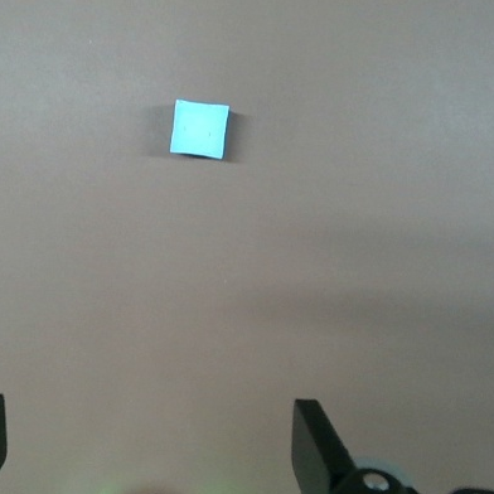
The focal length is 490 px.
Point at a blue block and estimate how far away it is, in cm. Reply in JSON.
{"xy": [199, 122], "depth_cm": 55.4}
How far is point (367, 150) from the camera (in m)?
0.606
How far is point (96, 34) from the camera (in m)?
0.600
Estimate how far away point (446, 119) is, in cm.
59.4
